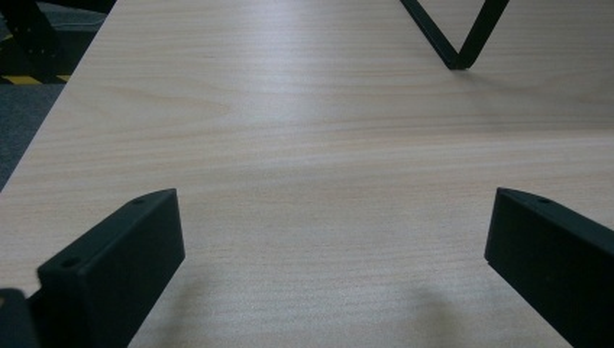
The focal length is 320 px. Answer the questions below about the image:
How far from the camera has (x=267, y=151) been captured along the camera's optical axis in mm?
144

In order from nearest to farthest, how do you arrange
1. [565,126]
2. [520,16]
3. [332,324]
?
[332,324] → [565,126] → [520,16]

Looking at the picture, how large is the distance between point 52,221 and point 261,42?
0.484 ft

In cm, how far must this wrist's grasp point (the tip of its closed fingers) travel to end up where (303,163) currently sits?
3.3

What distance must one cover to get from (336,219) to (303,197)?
0.054 feet

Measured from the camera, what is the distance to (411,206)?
0.431ft

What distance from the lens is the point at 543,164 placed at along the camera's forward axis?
153 mm

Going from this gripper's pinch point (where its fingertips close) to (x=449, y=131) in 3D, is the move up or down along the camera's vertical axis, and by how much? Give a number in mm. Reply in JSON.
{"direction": "up", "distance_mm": 30}

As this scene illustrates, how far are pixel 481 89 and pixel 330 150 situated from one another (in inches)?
4.30

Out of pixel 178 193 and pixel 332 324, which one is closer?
pixel 332 324

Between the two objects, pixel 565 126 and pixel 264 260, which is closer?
pixel 264 260

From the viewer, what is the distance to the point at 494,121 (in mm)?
170

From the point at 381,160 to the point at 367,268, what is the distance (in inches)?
2.11

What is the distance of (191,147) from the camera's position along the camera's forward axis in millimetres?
143

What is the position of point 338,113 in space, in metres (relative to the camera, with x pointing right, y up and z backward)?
(0.016, 0.031, -0.164)

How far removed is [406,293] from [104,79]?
181 millimetres

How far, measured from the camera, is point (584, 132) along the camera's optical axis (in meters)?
0.171

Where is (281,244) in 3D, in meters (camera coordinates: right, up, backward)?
(-0.009, -0.026, -0.117)

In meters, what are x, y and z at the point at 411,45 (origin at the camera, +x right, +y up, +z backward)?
(0.072, 0.088, -0.214)

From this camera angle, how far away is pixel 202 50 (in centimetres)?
19.1

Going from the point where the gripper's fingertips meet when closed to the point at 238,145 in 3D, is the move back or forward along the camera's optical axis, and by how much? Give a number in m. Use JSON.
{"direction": "forward", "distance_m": 0.031}

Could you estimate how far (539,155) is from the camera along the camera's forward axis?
0.156m

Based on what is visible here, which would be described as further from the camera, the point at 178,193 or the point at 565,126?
the point at 565,126

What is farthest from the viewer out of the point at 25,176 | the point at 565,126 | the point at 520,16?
the point at 520,16

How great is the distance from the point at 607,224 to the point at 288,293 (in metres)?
0.139

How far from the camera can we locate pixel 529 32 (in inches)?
9.56

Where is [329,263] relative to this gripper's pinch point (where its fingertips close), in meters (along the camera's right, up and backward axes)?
(-0.001, -0.025, 0.000)
